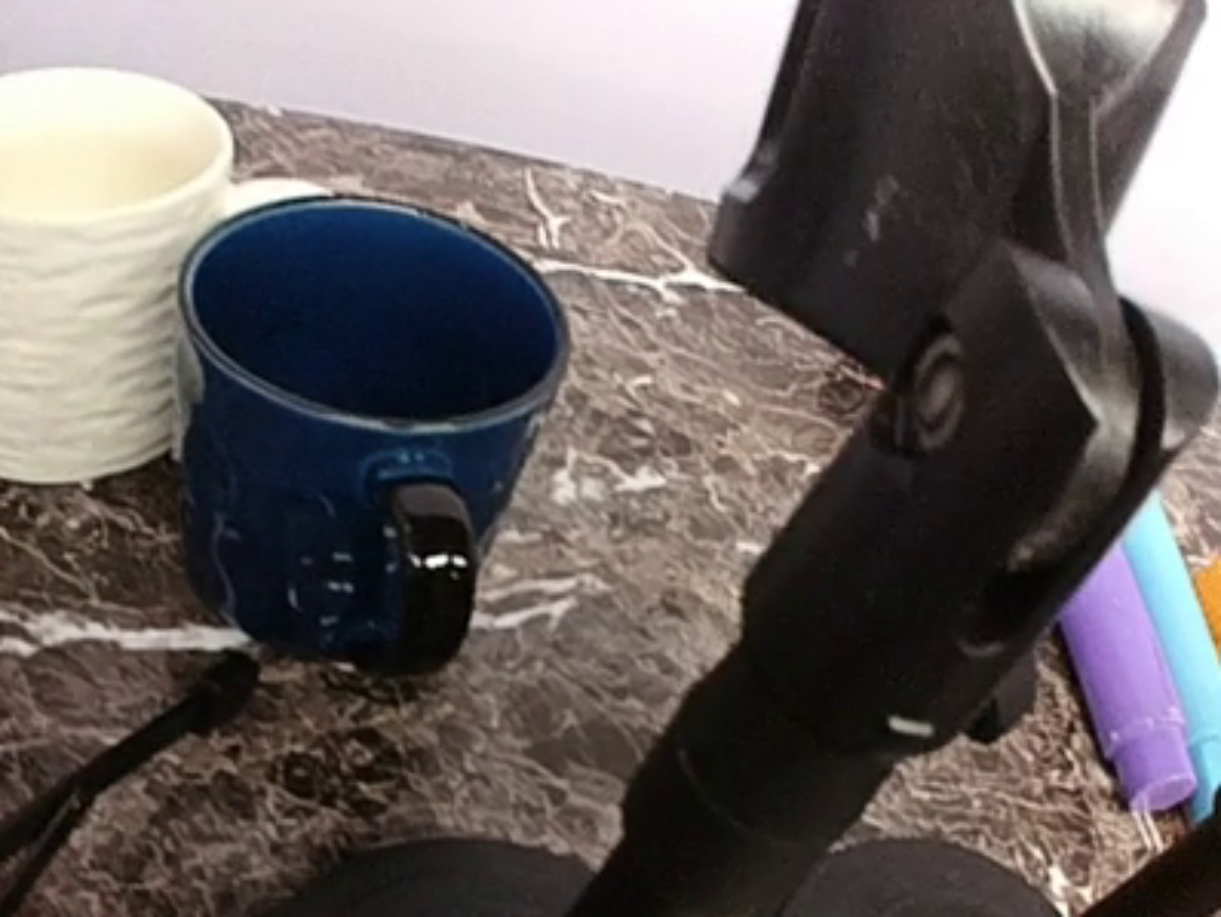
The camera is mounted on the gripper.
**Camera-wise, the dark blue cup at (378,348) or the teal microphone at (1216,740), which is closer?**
dark blue cup

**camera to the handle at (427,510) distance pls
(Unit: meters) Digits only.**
0.196

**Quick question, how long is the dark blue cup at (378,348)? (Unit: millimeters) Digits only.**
115

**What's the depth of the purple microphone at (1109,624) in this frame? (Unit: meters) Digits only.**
0.337

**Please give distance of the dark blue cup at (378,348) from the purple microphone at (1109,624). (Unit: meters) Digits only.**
0.258

